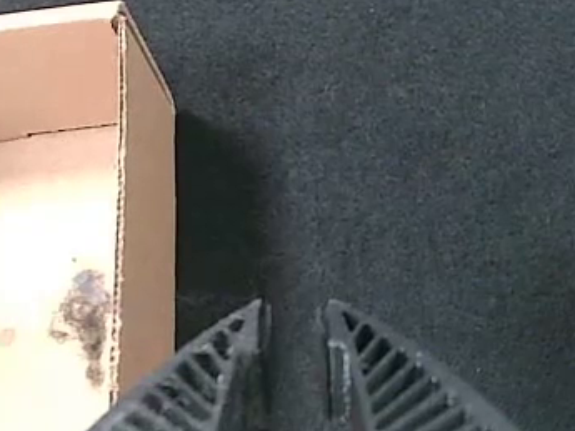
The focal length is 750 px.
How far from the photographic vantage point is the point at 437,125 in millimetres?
240

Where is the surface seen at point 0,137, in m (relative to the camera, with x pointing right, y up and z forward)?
(-0.096, 0.026, 0.264)

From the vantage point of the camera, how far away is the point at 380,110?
24.6cm

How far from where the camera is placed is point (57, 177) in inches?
10.02

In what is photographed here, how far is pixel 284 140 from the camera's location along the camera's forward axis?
24.8 centimetres

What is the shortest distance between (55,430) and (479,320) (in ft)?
0.40

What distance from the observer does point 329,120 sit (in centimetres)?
24.8

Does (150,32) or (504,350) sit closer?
(504,350)

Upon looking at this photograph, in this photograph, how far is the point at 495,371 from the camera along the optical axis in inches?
8.00

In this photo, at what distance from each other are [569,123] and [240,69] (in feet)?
0.36

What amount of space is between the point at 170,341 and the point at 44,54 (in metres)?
0.09

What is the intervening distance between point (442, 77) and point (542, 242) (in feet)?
0.22

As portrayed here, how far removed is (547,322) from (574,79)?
8.2cm

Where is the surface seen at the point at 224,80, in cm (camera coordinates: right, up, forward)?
(-2.2, 4.7, 26.3)

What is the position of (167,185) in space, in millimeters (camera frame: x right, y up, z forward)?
(-37, 9, 237)

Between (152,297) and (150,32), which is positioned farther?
(150,32)

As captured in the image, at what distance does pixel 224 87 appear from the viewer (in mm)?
262

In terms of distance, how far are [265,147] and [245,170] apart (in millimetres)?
10

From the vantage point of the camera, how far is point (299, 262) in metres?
0.23

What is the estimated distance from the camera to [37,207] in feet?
0.82
